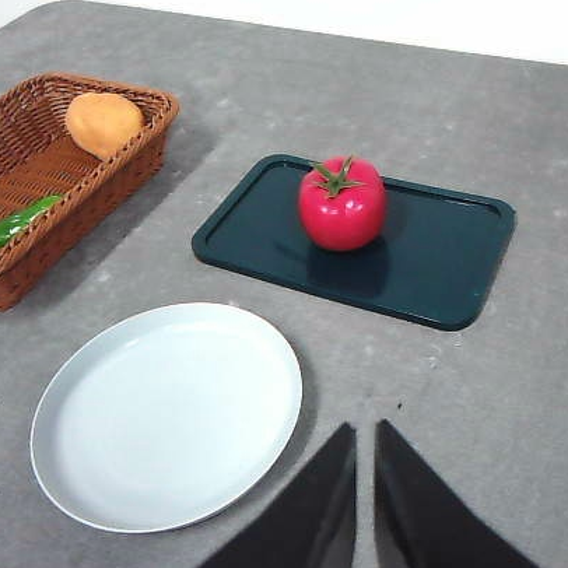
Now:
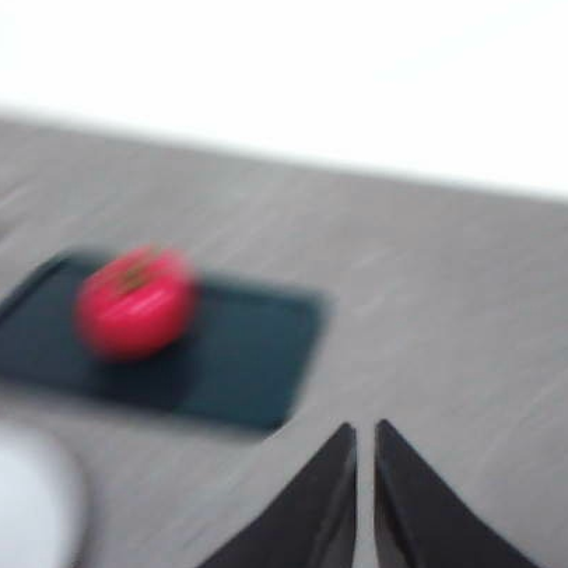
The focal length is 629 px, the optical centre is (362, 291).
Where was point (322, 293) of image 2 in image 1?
[513, 195]
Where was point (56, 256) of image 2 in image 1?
[267, 155]
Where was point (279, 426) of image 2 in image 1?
[469, 323]
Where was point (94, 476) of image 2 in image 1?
[309, 354]
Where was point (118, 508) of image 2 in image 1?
[330, 383]
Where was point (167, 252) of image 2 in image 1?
[363, 152]
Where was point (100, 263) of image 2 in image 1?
[304, 163]
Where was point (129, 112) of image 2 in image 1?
[325, 8]
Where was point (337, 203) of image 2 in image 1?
[532, 98]
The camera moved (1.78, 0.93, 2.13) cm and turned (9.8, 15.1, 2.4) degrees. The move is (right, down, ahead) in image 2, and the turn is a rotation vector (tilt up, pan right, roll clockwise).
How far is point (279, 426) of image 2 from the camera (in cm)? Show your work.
In image 1: (469, 323)
Lens distortion: small
With the camera's turn undone = (469, 323) rotated by (-9.8, -15.1, -2.4) degrees = (306, 431)
Disparity in x = 306 - 279 = 27 px
Pixels from centre = 306 - 362 = -56 px
Depth = (focal length * move right - pixels from centre * move ahead) / disparity = (629 * 1.78 - (-56) * 2.13) / 27 = (1119.62 - (-119.28)) / 27 = 1238.9 / 27 = 45.9 cm
